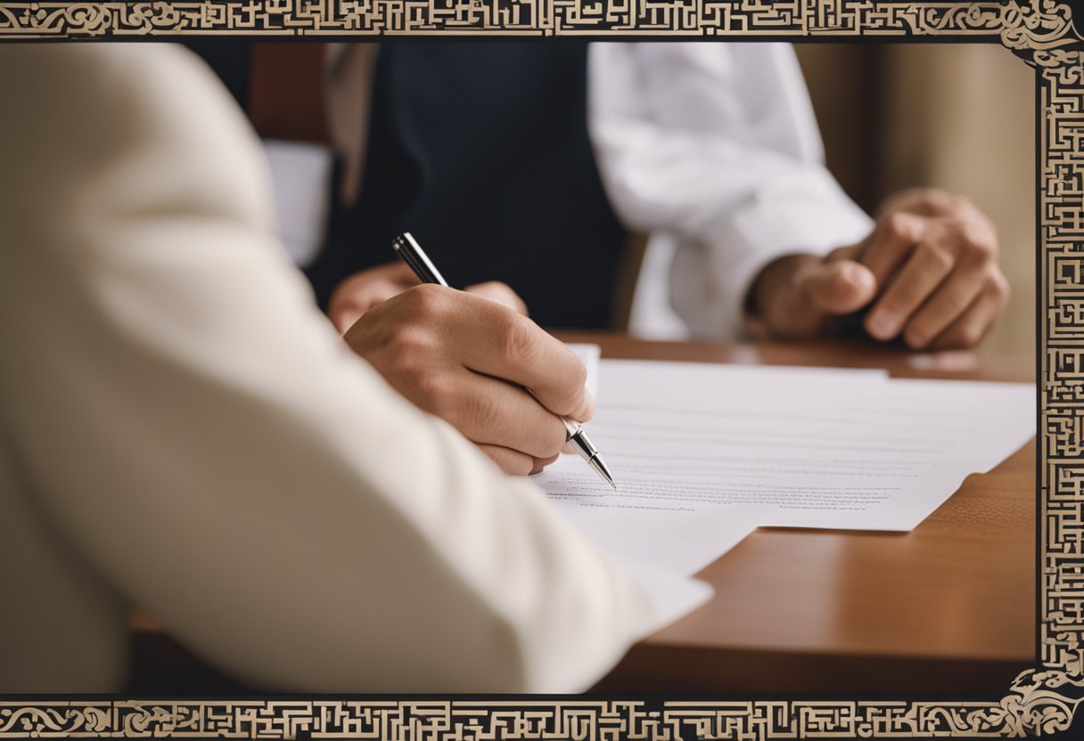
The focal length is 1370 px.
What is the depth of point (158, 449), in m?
0.357
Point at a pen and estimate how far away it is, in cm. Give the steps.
Pixel: (435, 275)
Endpoints: (398, 236), (615, 490)
Apparent span = √((615 − 398)² + (490 − 236)²) = 334 px
Actual span ≈ 13.0 cm
Distance = focal length × actual span / apparent span = 1370 × 13.0 / 334 = 53.3 cm
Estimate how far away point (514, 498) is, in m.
0.385
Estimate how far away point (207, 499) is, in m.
0.359
